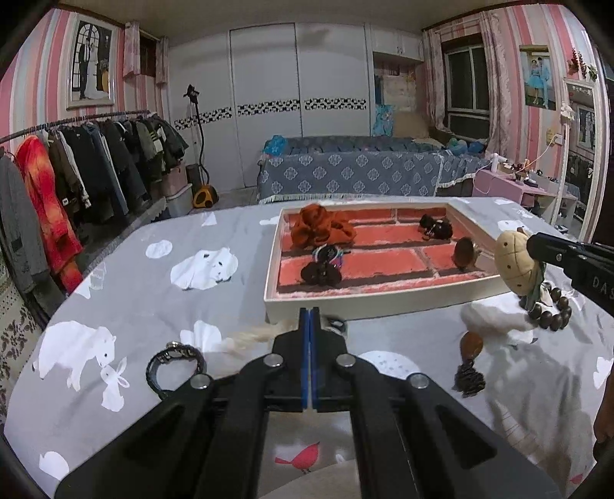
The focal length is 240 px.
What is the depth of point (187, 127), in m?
2.768
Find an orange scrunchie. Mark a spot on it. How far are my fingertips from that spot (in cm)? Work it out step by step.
Where the fingertips would meet: at (307, 313), depth ≈ 13.1 cm
Orange scrunchie: at (318, 226), depth ≈ 32.7 cm
Forward = object depth - fingertip depth = 32.7 - 13.1 = 19.6 cm
Right of the fingertips ≈ 1.6 cm
Down from the fingertips ≈ -7.1 cm
Distance = sqrt(forward^2 + right^2 + down^2) = sqrt(19.6^2 + 1.6^2 + (-7.1)^2) = 20.9 cm
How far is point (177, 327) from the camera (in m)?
0.225
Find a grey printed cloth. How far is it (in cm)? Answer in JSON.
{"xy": [152, 293], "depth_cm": 27.3}
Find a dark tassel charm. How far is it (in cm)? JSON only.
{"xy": [470, 382], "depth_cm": 13.2}
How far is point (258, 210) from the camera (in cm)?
50.2
